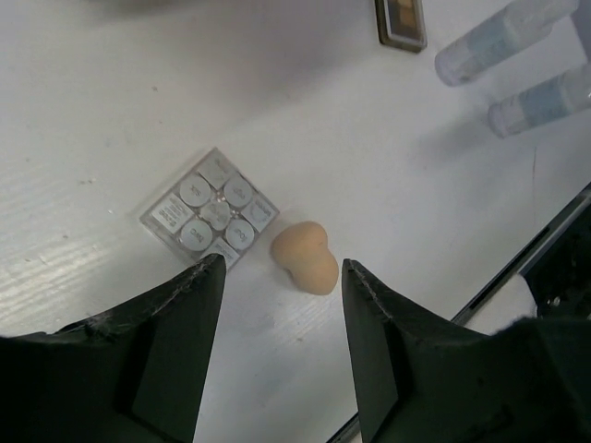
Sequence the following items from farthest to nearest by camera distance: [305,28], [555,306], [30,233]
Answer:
[555,306], [305,28], [30,233]

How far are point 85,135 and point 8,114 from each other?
3.9cm

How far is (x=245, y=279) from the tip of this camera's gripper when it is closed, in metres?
0.110

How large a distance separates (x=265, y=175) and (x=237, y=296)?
9.0cm

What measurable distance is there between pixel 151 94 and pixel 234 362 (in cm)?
18.7

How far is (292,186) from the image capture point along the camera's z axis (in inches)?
10.99

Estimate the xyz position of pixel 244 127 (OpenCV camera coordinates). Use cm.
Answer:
(-3.8, -7.2, 26.7)

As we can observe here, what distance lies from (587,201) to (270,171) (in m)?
0.451

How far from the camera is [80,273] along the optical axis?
20.9cm

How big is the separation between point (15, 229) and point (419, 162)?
31.6 cm

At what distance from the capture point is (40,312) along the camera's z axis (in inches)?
7.81

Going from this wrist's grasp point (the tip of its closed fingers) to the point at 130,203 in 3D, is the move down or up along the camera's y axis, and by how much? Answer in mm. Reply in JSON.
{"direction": "up", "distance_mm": 30}

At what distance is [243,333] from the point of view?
0.814 feet

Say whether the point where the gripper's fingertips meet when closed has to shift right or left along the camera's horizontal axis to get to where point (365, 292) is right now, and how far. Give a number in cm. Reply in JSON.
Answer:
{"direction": "right", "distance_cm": 2.6}

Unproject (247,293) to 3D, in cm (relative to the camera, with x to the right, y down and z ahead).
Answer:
(-3.3, 4.8, 25.3)

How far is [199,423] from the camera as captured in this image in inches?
9.00

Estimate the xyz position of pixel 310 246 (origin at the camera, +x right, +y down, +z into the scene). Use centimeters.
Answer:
(1.0, 1.5, 24.2)

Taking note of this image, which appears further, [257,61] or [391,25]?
[391,25]

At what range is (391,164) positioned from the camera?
32.8 cm

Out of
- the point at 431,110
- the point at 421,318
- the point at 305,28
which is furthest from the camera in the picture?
the point at 431,110

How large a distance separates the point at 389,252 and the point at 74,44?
0.895 ft

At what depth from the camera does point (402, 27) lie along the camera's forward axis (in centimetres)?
34.5

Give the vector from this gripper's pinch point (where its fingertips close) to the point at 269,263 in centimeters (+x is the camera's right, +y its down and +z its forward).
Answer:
(-1.3, 1.1, 11.4)

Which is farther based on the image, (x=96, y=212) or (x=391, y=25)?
(x=391, y=25)

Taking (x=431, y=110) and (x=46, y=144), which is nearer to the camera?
(x=46, y=144)

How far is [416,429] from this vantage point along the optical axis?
0.064 m

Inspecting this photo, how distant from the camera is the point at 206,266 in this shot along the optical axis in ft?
0.425
